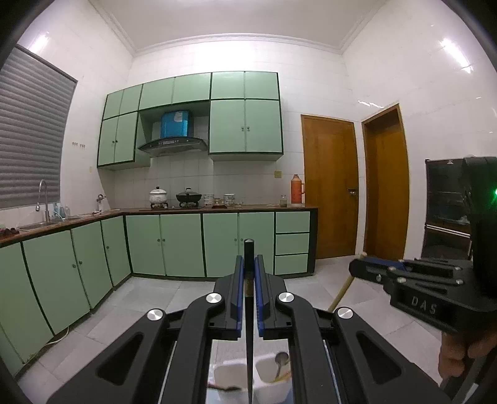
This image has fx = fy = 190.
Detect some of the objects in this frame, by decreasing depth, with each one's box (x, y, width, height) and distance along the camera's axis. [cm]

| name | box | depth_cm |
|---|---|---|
| brown wooden door | [302, 115, 56, 144] | 246.2 |
| brown wooden door | [363, 105, 46, 155] | 207.5 |
| orange thermos | [291, 174, 14, 30] | 204.6 |
| white pot | [149, 186, 18, 18] | 203.3 |
| glass jar | [280, 195, 8, 13] | 197.4 |
| black range hood | [139, 136, 68, 21] | 189.0 |
| metal ladle | [275, 351, 14, 29] | 29.0 |

